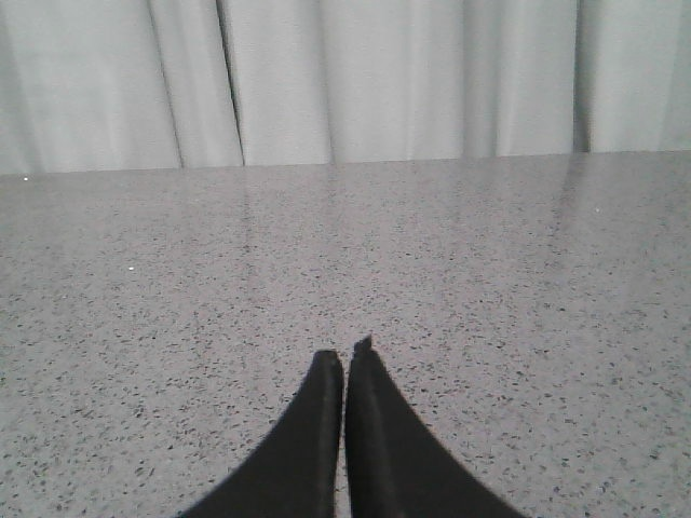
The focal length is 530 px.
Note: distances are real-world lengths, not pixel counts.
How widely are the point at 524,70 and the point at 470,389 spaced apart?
46.1cm

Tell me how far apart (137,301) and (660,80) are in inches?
23.83

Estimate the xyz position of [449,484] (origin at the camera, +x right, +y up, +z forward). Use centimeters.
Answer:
(1.3, -3.1, 6.8)

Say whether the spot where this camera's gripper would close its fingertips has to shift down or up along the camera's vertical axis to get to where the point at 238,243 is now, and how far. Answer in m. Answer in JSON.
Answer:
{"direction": "up", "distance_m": 0.028}

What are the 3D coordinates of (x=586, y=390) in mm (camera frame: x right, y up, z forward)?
(113, -71, 252)

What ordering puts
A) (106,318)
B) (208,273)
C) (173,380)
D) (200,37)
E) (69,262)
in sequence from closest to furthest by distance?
(173,380)
(106,318)
(208,273)
(69,262)
(200,37)

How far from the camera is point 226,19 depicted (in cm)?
57.6

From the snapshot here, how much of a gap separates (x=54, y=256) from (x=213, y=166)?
0.830 ft

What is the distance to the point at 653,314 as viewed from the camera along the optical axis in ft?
1.017

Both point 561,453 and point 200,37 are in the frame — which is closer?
point 561,453

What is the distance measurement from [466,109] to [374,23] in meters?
0.148

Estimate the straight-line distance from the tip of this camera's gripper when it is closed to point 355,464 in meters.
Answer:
0.023

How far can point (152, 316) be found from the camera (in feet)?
1.070

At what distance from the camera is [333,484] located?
0.068 metres

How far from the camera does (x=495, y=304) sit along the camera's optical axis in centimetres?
32.6

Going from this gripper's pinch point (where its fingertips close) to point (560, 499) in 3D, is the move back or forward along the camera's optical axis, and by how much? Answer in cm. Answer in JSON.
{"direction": "forward", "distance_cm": 8.0}

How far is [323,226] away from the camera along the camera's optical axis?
456 mm

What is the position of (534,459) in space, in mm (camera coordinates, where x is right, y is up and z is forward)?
(75, -88, 214)

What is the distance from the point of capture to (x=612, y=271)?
0.361 meters

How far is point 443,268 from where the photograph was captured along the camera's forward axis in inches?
14.68

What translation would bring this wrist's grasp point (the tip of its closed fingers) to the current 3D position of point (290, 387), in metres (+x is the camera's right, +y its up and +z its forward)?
(-0.027, -0.040, 0.143)

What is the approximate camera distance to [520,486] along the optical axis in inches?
7.98

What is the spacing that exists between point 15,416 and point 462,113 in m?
0.536

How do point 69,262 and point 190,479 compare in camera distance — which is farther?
point 69,262

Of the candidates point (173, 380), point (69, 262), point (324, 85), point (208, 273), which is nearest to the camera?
point (173, 380)

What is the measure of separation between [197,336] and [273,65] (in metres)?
0.378
